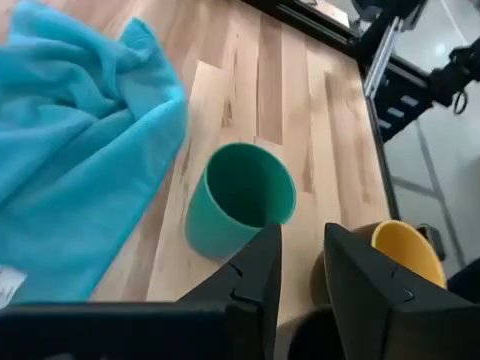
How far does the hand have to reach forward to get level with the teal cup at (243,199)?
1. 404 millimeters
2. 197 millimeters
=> 2. 197 millimeters
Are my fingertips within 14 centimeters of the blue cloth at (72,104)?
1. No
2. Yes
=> 1. No
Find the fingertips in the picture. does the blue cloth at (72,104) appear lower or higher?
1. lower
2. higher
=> 2. higher
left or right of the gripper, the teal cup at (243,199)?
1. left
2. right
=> 1. left
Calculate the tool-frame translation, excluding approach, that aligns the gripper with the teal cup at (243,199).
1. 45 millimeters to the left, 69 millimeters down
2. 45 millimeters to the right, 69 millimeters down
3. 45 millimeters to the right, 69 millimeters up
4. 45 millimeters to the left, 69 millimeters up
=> 1. 45 millimeters to the left, 69 millimeters down
